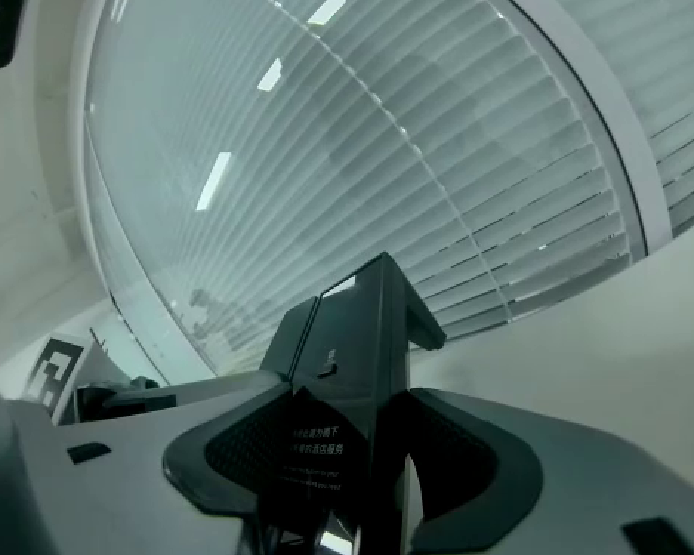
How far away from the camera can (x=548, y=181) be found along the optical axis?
5.94 inches

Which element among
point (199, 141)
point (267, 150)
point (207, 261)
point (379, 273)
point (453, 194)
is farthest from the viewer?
point (207, 261)

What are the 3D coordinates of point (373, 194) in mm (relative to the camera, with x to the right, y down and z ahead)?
(29, -91, 235)

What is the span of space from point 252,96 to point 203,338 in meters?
0.72

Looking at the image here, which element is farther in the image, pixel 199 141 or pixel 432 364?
pixel 199 141

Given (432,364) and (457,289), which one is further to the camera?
(457,289)

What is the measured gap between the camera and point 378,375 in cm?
8.8

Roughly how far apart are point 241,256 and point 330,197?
0.22 meters

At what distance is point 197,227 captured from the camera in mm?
419

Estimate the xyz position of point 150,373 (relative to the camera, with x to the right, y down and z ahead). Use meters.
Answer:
(-2.768, 1.367, 2.417)

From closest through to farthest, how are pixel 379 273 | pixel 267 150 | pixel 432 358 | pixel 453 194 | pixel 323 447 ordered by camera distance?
pixel 323 447 < pixel 379 273 < pixel 453 194 < pixel 432 358 < pixel 267 150

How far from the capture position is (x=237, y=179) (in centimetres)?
31.4

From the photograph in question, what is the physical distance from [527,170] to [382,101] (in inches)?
6.03

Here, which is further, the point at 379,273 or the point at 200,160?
the point at 200,160

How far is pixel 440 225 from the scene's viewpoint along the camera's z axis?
219mm

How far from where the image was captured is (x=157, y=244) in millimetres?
559

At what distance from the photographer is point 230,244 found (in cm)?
39.1

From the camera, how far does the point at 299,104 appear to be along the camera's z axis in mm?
221

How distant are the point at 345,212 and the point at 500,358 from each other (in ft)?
0.73

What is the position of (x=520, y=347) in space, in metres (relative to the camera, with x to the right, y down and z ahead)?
(0.147, 0.060, 0.158)

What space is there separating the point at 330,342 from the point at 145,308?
4.544 feet

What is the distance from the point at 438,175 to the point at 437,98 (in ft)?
0.24

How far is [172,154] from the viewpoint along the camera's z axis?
36.4 cm
